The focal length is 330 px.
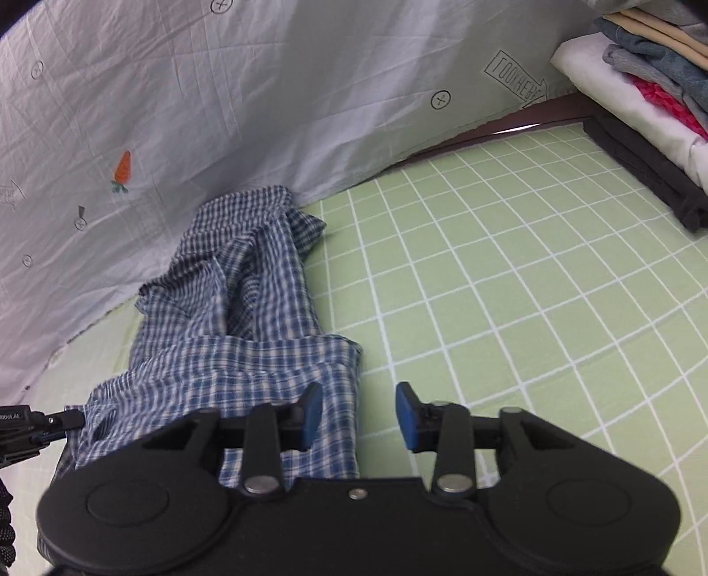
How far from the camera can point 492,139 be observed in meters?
0.388

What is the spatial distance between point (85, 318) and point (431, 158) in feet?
2.143

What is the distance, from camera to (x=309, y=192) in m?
0.414

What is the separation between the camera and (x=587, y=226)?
0.241 meters

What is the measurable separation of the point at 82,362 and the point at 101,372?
0.367 ft

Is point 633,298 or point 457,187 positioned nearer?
point 633,298

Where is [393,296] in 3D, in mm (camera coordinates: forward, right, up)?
(268, 25, 9)

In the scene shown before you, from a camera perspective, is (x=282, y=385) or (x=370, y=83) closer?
(x=282, y=385)

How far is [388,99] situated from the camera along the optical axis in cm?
33.0

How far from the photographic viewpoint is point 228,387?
0.205m

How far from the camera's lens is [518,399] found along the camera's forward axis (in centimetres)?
17.8

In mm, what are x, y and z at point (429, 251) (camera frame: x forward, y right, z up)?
(288, 59, 49)

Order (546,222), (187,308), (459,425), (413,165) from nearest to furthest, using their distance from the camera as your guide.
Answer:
(459,425), (546,222), (187,308), (413,165)

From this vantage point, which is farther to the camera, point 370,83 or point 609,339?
point 370,83

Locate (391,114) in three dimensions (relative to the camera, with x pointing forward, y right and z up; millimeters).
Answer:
(342, 34, 226)

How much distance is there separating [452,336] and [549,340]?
6.9cm

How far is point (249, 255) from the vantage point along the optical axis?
0.315 meters

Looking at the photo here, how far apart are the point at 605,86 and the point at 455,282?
30.8cm

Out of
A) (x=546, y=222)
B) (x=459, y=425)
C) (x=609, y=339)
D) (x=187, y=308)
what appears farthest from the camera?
(x=187, y=308)

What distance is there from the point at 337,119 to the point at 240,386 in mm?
320

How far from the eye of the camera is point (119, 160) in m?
0.334

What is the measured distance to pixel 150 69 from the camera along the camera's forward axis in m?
0.258

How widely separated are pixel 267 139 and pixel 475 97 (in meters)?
0.265
